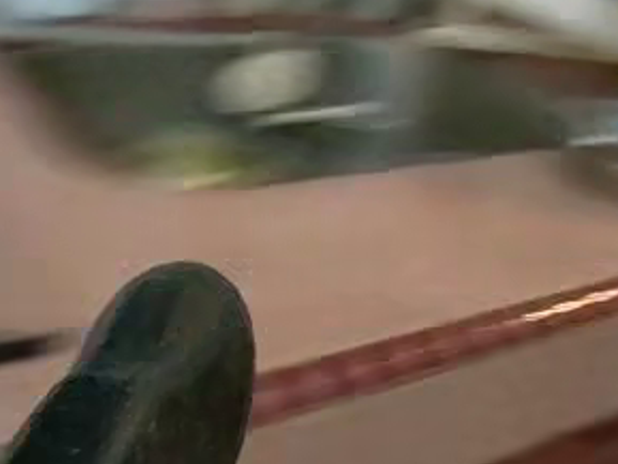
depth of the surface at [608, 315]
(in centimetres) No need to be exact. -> ~37 cm.
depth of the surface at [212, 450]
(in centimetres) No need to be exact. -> ~9 cm.
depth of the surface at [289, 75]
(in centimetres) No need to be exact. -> ~76 cm.
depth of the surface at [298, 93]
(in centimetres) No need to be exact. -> ~78 cm.
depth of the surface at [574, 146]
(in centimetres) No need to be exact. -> ~50 cm.
